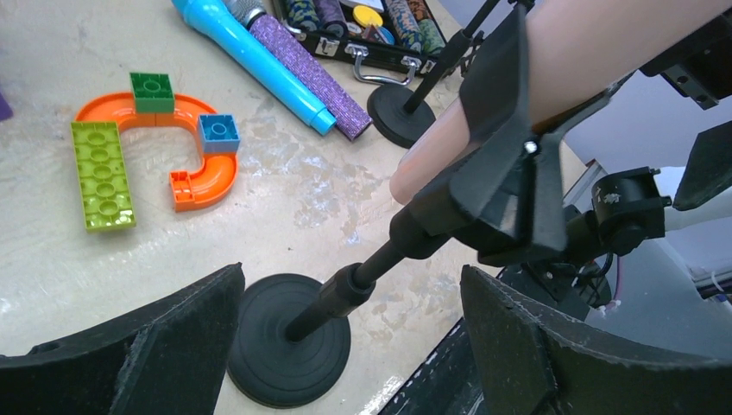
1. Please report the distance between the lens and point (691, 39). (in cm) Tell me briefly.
Looking through the camera, point (691, 39) is about 23.7 centimeters away.
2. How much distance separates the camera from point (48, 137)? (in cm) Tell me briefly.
The camera sees point (48, 137) at a depth of 31.0 centimeters.
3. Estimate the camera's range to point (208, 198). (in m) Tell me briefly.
Relative to the camera, point (208, 198) sits at a depth of 0.337 meters.
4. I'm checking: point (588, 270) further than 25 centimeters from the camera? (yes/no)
yes
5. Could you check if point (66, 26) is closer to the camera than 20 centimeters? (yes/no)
no
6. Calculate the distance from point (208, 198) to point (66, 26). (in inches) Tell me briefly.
The vector from point (208, 198) to point (66, 26) has a length of 9.3 inches.
